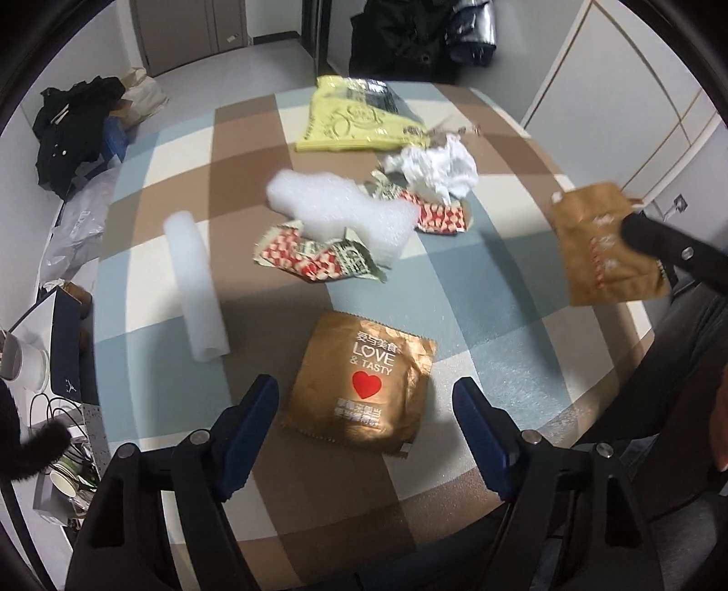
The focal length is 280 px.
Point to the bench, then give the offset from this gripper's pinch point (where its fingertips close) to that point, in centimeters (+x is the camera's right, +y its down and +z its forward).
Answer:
(492, 255), offset (8.6, -7.1, 3.9)

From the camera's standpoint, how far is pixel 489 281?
16.2cm

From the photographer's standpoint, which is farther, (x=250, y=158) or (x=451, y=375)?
(x=250, y=158)

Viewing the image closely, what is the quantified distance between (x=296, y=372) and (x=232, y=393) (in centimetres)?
3.4

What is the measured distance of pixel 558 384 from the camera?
5.63 inches

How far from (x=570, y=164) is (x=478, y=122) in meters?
0.431

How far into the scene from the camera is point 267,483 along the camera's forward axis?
4.28 inches

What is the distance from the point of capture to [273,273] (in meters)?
0.147

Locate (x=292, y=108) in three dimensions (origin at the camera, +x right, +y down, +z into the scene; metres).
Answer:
(-0.066, -0.189, 0.207)

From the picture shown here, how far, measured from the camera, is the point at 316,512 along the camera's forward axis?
10.7 centimetres

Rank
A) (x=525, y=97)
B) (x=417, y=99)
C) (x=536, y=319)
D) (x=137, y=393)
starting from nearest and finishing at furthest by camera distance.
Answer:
(x=137, y=393) → (x=536, y=319) → (x=417, y=99) → (x=525, y=97)

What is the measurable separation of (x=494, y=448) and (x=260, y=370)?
0.107 m

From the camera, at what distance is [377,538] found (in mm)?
105

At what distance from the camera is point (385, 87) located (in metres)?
0.225

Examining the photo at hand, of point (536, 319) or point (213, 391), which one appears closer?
point (213, 391)

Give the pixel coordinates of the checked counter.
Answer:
(478, 282)

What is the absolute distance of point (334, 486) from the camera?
113mm

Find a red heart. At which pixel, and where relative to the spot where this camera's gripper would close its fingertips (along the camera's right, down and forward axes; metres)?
[364, 382], offset (0.001, -0.001, -0.003)

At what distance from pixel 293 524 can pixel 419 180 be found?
20.6cm

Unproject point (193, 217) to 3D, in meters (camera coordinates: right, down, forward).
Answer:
(-0.112, -0.061, 0.154)
